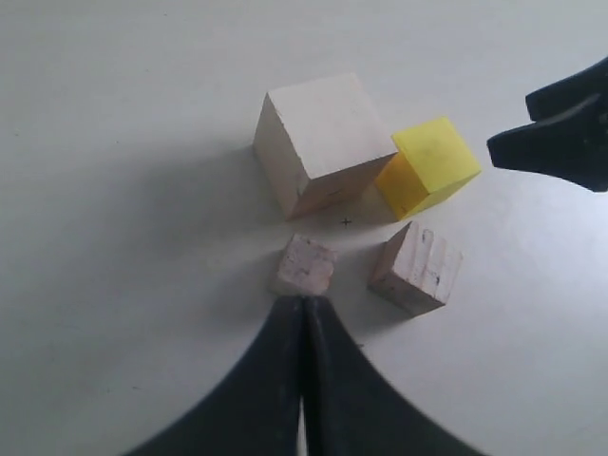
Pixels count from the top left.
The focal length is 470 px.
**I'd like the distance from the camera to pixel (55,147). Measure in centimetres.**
38.2 centimetres

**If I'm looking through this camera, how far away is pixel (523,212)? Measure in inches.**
18.4 inches

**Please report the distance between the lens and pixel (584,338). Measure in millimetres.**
426 millimetres

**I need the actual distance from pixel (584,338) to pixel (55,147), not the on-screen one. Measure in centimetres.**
48.6 centimetres

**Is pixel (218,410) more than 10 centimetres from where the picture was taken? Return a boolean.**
false

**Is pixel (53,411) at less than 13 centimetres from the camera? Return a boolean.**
false

